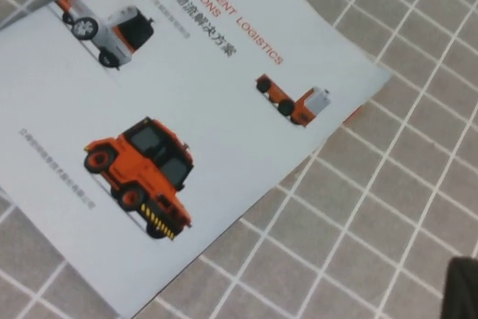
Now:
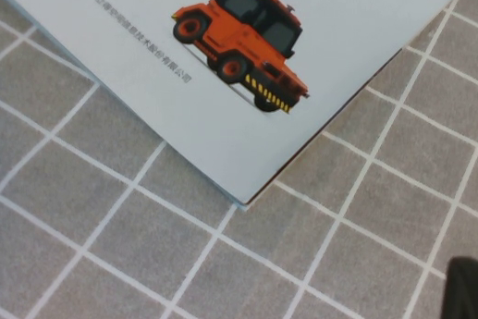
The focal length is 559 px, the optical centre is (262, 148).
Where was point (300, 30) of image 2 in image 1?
[192, 167]
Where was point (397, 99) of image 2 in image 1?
[262, 230]
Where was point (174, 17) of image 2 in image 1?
[86, 149]
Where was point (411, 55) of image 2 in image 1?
[279, 192]
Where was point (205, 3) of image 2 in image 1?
[115, 137]
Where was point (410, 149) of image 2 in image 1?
[268, 273]
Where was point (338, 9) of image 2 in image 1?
[226, 149]
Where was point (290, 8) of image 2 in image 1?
[186, 146]
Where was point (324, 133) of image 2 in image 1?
[201, 257]
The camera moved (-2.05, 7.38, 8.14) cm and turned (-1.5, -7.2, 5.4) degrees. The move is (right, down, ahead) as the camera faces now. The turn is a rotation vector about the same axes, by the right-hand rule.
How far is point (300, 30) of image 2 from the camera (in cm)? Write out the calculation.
Match in image 1: (192, 167)
Lens distortion: small
Without the rotation = (192, 167) rotated by (1.5, 7.2, -5.4) degrees = (264, 155)
Disparity in y = 155 - 30 = 125 px
Pixels from centre = 155 - 148 = 7 px
Depth = (focal length × move down - pixels from centre × move ahead) / disparity = (559 × 7.38 - 7 × 8.14) / 125 = (4125.42 - 56.98) / 125 = 4068.44 / 125 = 32.5 cm
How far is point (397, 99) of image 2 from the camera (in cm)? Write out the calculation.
Match in image 1: (262, 230)
Lens distortion: small
Without the rotation = (262, 230) rotated by (1.5, 7.2, -5.4) degrees = (339, 212)
Disparity in y = 212 - 99 = 113 px
Pixels from centre = 212 - 148 = 64 px
Depth = (focal length × move down - pixels from centre × move ahead) / disparity = (559 × 7.38 - 64 × 8.14) / 113 = (4125.42 - 520.96) / 113 = 3604.46 / 113 = 31.9 cm
